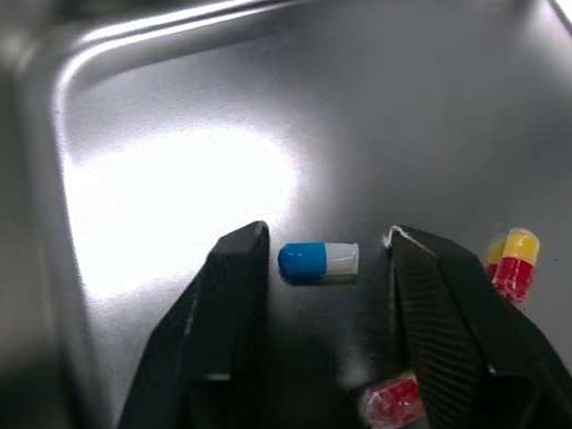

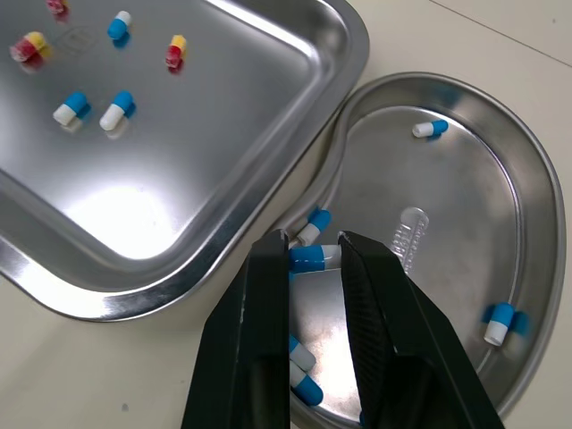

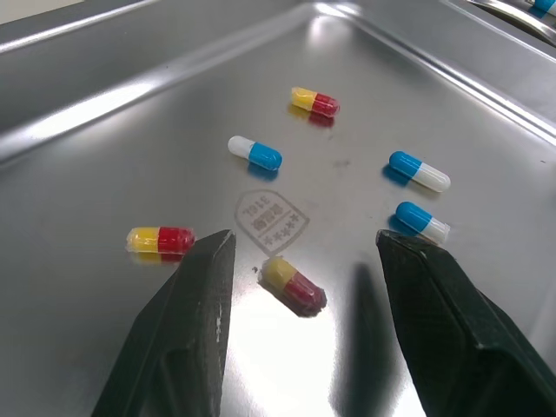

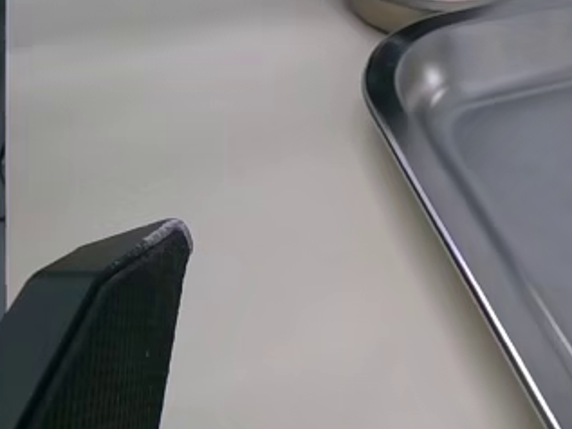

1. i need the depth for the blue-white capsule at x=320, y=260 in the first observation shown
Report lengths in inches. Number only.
3.9
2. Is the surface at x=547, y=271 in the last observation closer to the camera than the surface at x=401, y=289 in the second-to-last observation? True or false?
False
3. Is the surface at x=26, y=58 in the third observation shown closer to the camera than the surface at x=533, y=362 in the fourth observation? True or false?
True
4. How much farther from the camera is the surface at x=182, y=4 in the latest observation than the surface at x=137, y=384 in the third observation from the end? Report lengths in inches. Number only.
7.4
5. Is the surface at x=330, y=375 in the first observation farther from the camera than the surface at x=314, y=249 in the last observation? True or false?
False
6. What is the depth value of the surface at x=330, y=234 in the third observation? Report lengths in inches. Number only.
4.5
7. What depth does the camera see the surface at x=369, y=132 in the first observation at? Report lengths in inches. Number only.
4.5
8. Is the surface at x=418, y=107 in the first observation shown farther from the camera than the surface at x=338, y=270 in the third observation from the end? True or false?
False
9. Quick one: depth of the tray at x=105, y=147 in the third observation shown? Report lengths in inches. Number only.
4.7
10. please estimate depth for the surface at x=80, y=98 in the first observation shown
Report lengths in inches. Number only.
4.5
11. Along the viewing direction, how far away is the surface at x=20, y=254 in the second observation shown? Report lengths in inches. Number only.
5.1
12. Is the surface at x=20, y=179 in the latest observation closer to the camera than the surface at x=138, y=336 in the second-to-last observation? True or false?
False
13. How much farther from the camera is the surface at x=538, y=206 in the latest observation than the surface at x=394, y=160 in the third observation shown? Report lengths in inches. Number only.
3.4
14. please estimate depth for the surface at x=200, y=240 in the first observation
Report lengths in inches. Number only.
4.0
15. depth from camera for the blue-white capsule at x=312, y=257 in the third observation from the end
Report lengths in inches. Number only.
4.6
